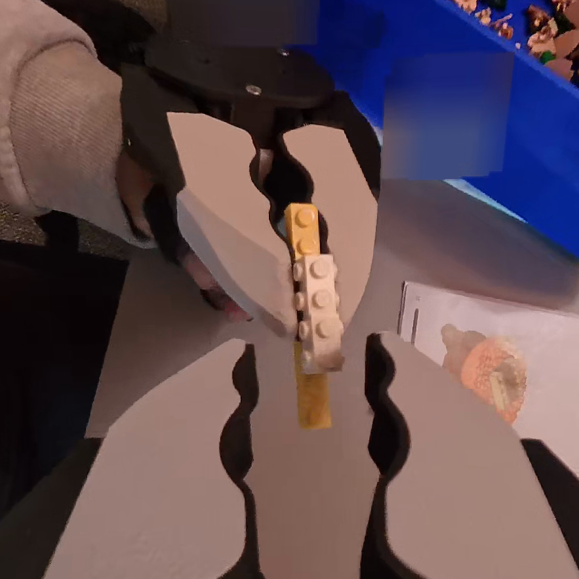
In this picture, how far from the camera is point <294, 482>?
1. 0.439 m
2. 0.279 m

2

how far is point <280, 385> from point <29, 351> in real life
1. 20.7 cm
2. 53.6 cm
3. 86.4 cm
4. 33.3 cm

1

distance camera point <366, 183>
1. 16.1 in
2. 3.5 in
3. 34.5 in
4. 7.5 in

4

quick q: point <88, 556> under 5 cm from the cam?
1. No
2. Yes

1

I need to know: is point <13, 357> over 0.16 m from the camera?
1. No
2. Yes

2

